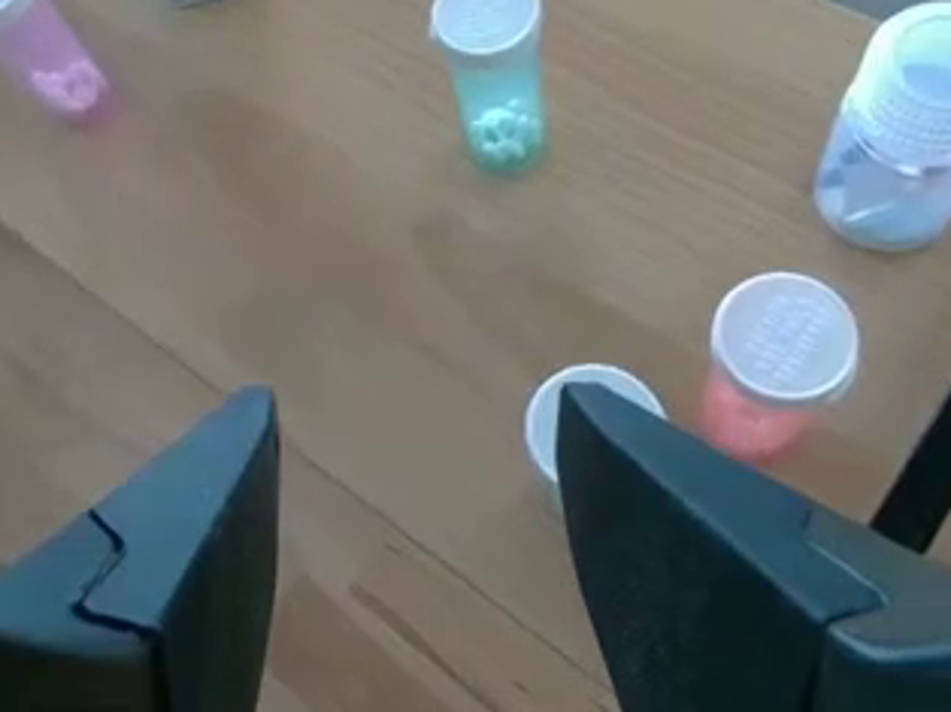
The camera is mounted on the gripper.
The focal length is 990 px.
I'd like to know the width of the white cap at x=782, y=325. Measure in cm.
about 2.6 cm
